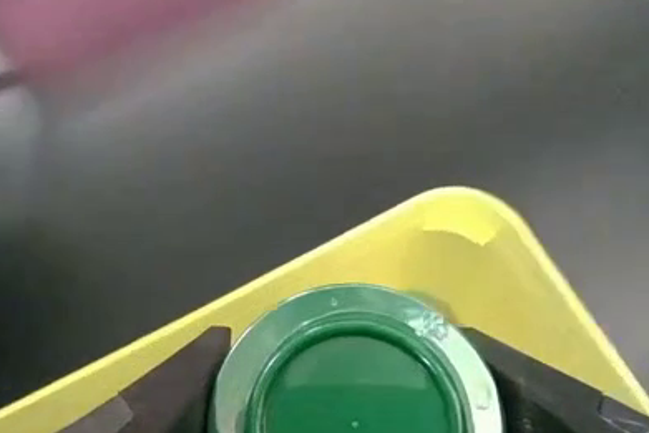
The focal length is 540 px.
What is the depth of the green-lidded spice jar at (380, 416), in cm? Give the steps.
Physical span: about 4.3 cm
Edges: (209, 416), (502, 416)
Span in pixels = 502 - 209 = 293 px
Distance = focal length * physical span / span in pixels = 540 * 4.3 / 293 = 7.9 cm
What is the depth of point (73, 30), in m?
0.249
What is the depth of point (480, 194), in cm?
14.0
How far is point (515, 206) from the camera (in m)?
0.207
